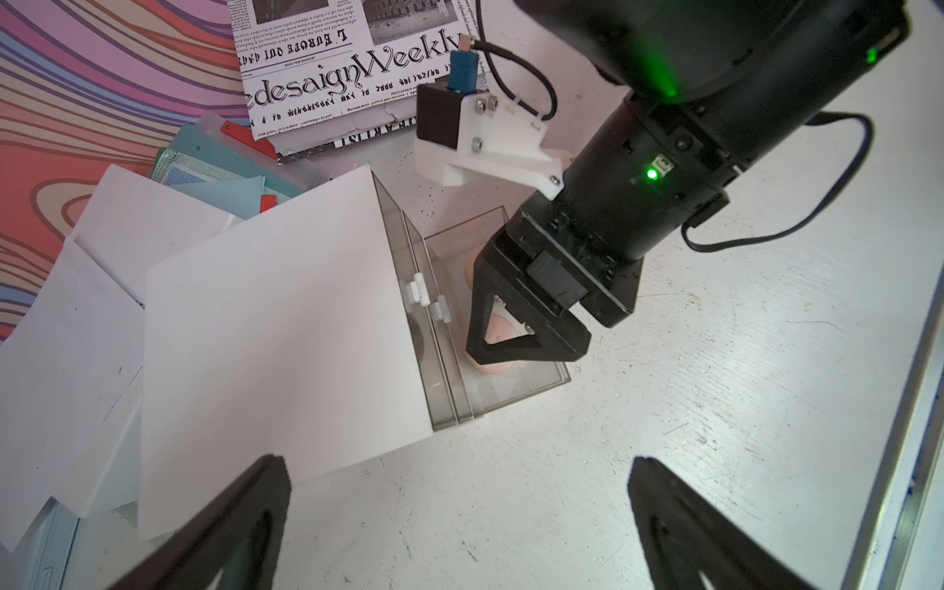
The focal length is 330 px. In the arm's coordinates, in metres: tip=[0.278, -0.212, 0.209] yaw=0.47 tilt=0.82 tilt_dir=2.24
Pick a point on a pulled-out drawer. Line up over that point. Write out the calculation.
Pulled-out drawer: at (557, 378)
Spot straight below the gripper: (521, 433)
Offset right in the picture ≈ 0.033 m
Offset up in the picture ≈ 0.043 m
Picture right, in the arm's axes = (cos(yaw), sin(yaw)) = (cos(0.47), sin(0.47)) = (0.892, 0.453)
Picture up, in the arm's axes = (-sin(yaw), cos(yaw)) = (-0.453, 0.892)
Move = offset right * picture right + offset up * picture up = 0.033 * (0.892, 0.453) + 0.043 * (-0.453, 0.892) = (0.010, 0.053) m
Goal = tip + move = (0.278, -0.212) + (0.010, 0.053) = (0.288, -0.159) m
Length of the move = sqrt(0.010^2 + 0.053^2) = 0.054 m
Lined up before the move (within 0.02 m)? 0.054 >= 0.02, so no
